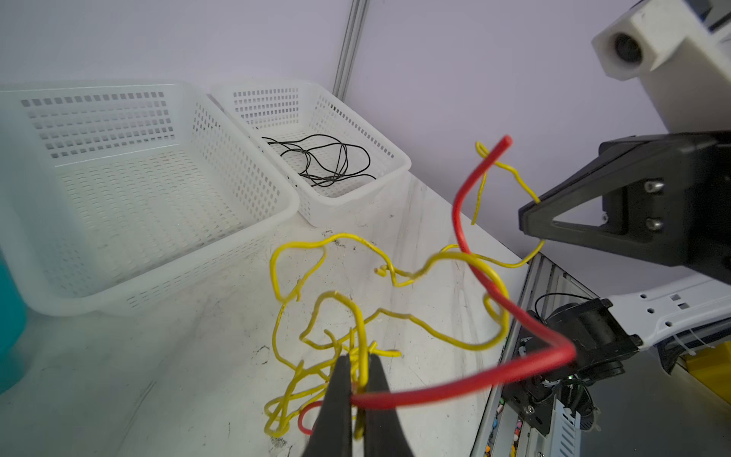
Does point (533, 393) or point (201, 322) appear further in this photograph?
point (533, 393)

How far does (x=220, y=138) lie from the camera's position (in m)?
0.436

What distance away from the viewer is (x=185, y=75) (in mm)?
489

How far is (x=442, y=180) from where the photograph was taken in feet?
2.461

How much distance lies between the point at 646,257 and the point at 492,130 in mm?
543

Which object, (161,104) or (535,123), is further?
(535,123)

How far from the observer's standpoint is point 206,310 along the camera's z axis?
0.332m

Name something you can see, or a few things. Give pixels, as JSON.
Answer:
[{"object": "red cable", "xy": [458, 217]}]

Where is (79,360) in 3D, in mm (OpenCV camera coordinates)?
(-288, 131, 265)

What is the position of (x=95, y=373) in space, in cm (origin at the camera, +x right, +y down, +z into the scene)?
(-27.0, 14.2, 26.3)

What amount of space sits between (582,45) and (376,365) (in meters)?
0.666

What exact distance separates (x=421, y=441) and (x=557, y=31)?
2.256 ft

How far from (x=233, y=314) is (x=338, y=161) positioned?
1.287 ft

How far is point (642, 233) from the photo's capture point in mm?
155

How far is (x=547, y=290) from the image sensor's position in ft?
1.893

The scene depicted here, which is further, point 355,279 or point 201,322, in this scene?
point 355,279

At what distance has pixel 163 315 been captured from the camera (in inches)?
12.40

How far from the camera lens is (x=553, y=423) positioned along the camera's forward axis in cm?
38.3
